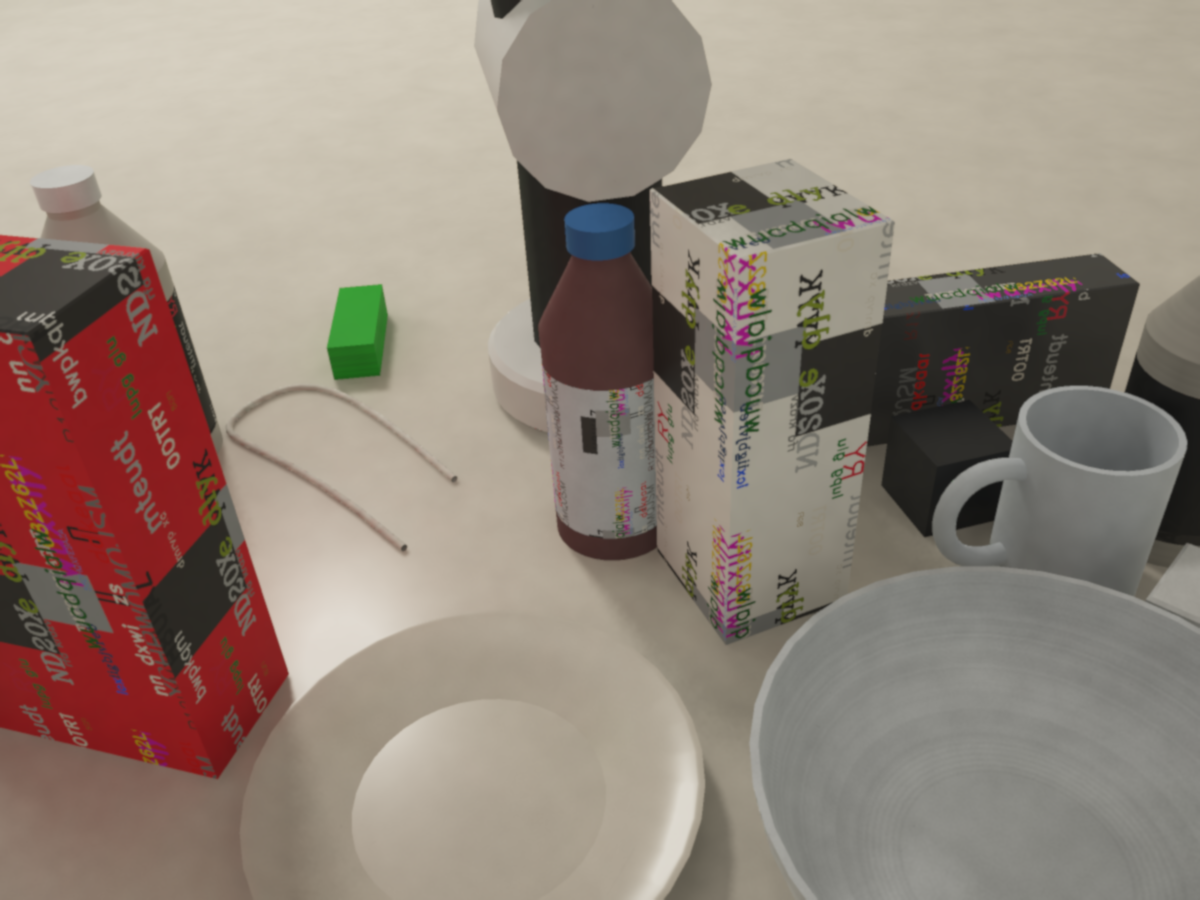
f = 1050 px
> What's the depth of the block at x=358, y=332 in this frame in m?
0.68 m
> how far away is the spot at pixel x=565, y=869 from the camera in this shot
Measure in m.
0.39 m
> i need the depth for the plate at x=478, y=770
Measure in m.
0.43 m
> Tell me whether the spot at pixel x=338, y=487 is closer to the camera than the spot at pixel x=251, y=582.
Nope
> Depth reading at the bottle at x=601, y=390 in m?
0.47 m
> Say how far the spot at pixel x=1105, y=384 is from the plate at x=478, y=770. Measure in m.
0.42 m
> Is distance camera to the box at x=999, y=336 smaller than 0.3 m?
Nope
